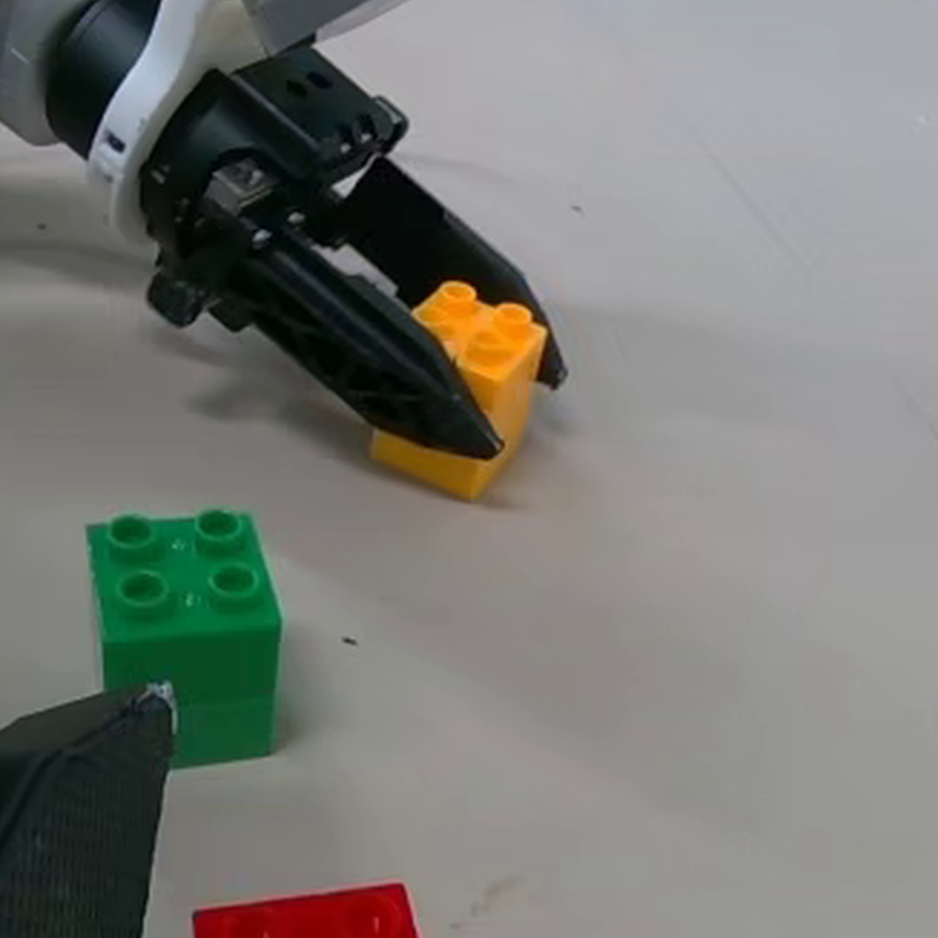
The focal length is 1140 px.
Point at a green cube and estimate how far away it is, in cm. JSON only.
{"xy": [187, 603], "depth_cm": 20.8}
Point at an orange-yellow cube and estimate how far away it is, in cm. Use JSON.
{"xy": [491, 339], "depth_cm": 28.2}
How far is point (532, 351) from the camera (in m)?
0.29
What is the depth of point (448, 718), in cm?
24.5
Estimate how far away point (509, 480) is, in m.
0.30
